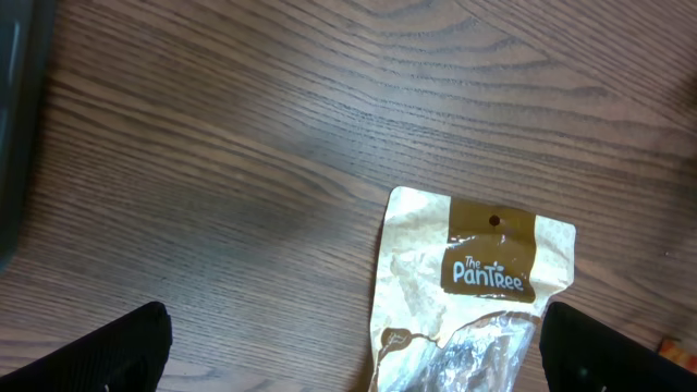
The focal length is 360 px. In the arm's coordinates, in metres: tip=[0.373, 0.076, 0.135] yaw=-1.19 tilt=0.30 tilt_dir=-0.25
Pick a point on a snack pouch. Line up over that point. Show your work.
Snack pouch: pixel (475, 259)
Where the gripper would land: (307, 202)
Offset right in the picture ≈ 0.121 m
Offset up in the picture ≈ -0.045 m
Picture right, in the arm's axes = (cos(yaw), sin(yaw)) = (cos(-1.19), sin(-1.19)) = (0.372, -0.928)
Picture up, in the arm's axes = (-sin(yaw), cos(yaw)) = (0.928, 0.372)
Move = offset right × picture right + offset up × picture up = 0.121 × (0.372, -0.928) + (-0.045) × (0.928, 0.372) = (0.003, -0.129) m
New position = tip + move = (0.373, 0.076) + (0.003, -0.129) = (0.376, -0.053) m
Distance to move = √(0.003² + (-0.129)²) = 0.129 m
Lined up already (within 0.02 m)? 0.129 ≥ 0.02, so no
